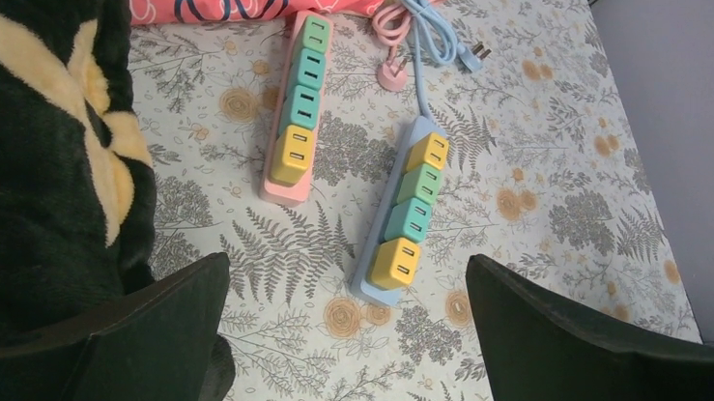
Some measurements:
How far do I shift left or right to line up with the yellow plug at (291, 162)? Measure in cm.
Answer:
5 cm to the left
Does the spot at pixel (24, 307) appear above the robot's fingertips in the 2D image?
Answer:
no
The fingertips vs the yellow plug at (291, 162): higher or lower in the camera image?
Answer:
lower
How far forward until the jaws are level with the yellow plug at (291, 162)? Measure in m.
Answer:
approximately 0.17 m
